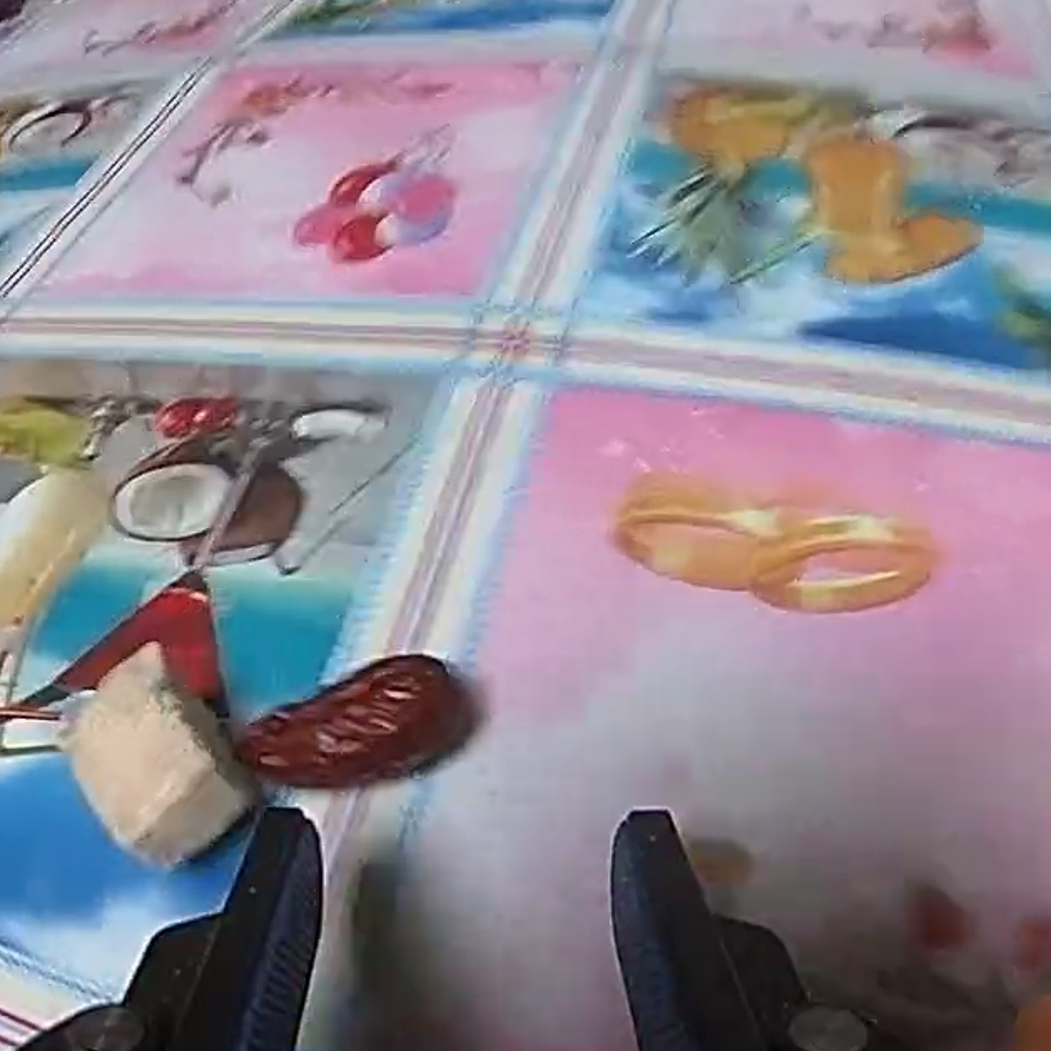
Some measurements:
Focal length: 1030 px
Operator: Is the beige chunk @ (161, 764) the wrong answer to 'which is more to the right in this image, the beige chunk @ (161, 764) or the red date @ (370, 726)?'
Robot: yes
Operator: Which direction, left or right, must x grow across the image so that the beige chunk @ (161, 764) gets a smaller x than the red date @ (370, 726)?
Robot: right
